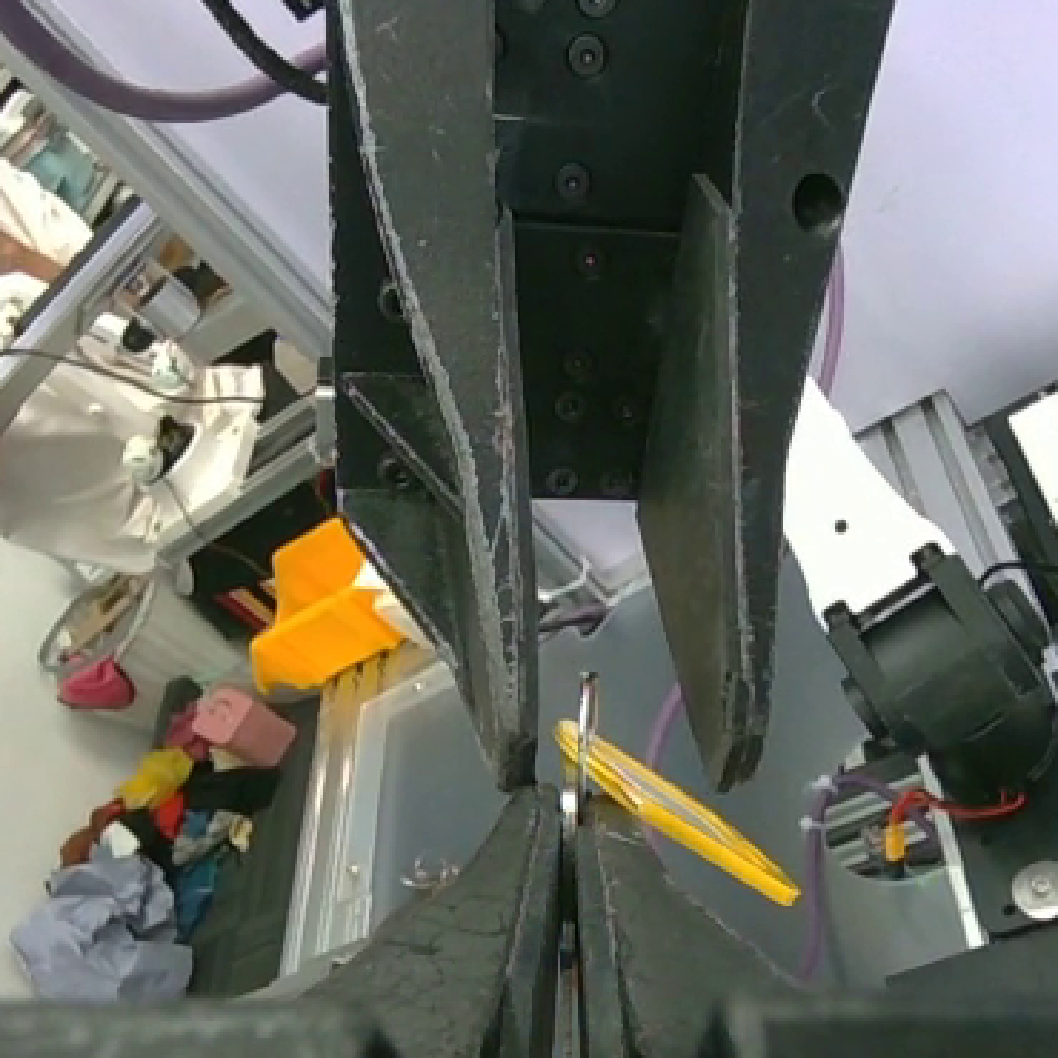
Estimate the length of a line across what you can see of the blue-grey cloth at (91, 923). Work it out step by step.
Actual span ≈ 29.3 cm
Opposite edges: (24, 923), (175, 923)
Span in pixels = 175 − 24 = 151 px
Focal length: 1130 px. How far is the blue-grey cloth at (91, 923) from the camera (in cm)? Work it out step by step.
Distance = focal length × actual span ÷ span in pixels = 1130 × 29.3 ÷ 151 = 219.3 cm
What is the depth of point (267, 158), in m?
0.610
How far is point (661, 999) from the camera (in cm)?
8.0
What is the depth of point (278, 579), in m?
1.052
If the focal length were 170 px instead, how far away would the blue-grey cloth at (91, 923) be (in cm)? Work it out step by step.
Distance = focal length × actual span ÷ span in pixels = 170 × 29.3 ÷ 151 = 33.0 cm
